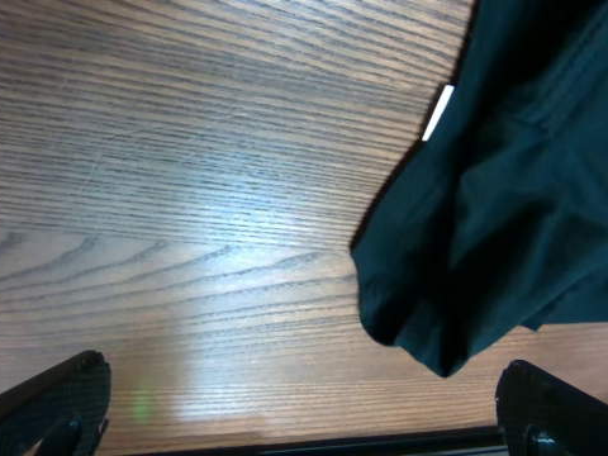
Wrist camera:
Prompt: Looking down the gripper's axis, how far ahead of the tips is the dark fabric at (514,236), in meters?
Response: 0.128

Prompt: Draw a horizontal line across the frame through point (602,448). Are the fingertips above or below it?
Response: above

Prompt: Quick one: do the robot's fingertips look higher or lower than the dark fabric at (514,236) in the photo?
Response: lower

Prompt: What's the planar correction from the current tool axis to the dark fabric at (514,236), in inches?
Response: 4.5 to the right, 1.1 down

